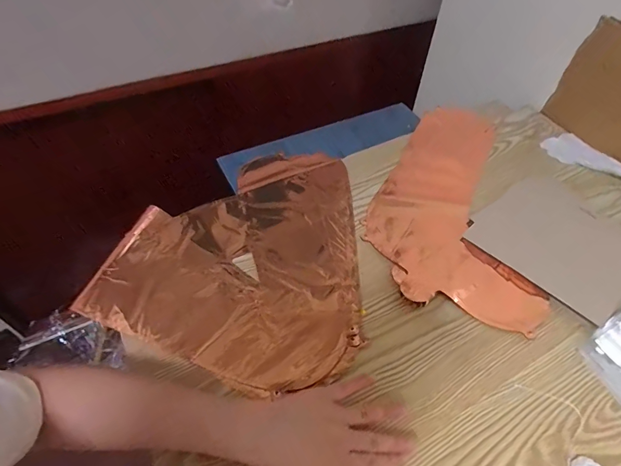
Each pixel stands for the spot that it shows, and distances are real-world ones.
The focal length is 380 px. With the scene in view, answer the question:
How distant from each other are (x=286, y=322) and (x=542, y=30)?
3.486ft

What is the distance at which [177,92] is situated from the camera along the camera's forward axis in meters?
0.890

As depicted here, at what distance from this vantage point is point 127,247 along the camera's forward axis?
51.5cm

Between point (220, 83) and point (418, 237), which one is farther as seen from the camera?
point (220, 83)

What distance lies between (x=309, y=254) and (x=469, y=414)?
0.266m

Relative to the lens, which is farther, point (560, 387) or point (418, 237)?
point (418, 237)

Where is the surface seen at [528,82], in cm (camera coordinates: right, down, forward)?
(62.2, -42.9, 108.9)

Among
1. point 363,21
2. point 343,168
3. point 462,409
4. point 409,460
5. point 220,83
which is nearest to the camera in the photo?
point 409,460

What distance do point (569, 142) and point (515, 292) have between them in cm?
37.3

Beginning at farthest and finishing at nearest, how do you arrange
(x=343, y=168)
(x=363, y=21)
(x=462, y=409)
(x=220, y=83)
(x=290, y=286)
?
(x=363, y=21) → (x=220, y=83) → (x=343, y=168) → (x=290, y=286) → (x=462, y=409)

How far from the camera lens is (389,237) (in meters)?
0.542

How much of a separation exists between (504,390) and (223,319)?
12.83 inches

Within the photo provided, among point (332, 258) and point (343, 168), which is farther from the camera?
point (343, 168)

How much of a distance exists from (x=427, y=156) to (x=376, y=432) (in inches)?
18.24

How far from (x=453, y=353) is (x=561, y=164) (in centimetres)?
43.9

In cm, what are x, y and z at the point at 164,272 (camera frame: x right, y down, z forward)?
(-19.1, 5.1, 50.0)

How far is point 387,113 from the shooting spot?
0.768 metres

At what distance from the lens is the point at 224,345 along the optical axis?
0.436 meters

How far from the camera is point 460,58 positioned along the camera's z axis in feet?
3.487

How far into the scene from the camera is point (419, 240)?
540 mm

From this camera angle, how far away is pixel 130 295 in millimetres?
480

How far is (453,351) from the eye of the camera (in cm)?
44.7

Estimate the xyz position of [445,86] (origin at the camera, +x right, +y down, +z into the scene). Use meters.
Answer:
(0.397, -0.429, 1.119)
